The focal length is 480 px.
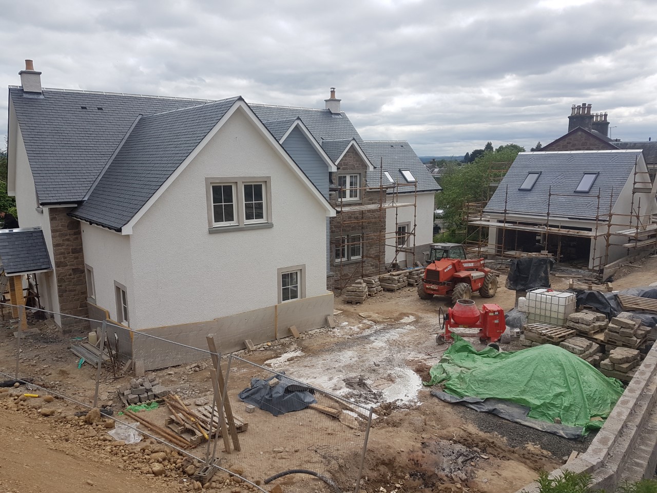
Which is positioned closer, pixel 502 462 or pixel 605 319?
pixel 502 462

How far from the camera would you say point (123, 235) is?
12.8 metres

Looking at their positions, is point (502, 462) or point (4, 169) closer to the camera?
point (502, 462)

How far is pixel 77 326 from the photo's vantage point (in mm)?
16250

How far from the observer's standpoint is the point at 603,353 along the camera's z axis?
14.1 m

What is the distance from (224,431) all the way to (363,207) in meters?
17.4

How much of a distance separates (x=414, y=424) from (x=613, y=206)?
21756 mm

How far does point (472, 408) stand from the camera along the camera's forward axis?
1097 cm

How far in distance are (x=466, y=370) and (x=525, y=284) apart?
26.3ft

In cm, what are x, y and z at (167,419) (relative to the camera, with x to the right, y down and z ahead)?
(-311, 334, 927)

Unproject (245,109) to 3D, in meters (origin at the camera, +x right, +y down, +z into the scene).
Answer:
(-2.42, -3.99, 13.98)

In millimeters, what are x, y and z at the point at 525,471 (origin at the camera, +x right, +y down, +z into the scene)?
(3529, 4015, 8602)

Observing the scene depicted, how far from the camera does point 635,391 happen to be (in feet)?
33.8

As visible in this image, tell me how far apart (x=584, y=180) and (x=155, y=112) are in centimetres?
2364

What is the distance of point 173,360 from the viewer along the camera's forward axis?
12992 mm

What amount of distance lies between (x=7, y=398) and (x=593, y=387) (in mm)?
12792

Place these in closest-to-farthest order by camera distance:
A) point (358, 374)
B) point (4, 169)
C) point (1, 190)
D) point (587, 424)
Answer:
point (587, 424) < point (358, 374) < point (1, 190) < point (4, 169)

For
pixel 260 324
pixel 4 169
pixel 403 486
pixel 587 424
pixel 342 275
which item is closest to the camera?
pixel 403 486

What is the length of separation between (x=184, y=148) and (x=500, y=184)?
79.6ft

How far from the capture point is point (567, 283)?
2345 centimetres

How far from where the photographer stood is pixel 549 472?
8594 mm

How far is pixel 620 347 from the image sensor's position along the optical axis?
13211mm

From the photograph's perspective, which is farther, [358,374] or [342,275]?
[342,275]
